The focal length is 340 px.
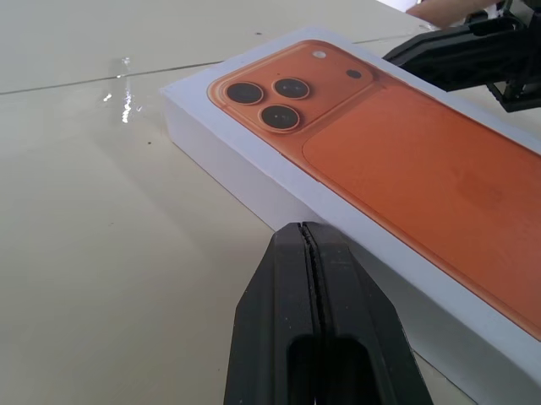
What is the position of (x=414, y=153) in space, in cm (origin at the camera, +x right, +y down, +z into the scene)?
(4.9, -1.7, 11.3)

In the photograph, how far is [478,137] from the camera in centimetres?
12.6

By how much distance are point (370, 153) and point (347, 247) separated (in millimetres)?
46

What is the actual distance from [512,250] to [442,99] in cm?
7.5

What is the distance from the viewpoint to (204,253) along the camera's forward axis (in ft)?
0.354

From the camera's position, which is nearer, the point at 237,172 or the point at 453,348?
the point at 453,348

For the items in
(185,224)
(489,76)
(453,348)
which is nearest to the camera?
(453,348)

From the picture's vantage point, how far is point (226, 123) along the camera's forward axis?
12.0cm

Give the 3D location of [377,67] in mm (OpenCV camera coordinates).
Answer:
(50, -65, 156)

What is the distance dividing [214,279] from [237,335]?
1.68 inches

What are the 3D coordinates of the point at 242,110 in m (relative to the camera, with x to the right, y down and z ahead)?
(-0.011, -0.035, 0.124)

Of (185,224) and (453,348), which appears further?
(185,224)

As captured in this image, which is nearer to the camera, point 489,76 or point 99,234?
point 99,234

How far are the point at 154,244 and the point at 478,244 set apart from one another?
3.86 inches

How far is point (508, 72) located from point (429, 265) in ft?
0.439

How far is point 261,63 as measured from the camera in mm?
148

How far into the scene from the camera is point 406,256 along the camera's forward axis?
0.296ft

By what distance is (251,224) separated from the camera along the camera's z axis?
0.119m

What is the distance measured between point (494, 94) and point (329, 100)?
113mm

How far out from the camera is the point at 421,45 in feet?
0.552

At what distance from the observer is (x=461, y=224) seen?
0.320 feet

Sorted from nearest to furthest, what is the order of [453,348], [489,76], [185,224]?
1. [453,348]
2. [185,224]
3. [489,76]

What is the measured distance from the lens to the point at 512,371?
7.8 cm
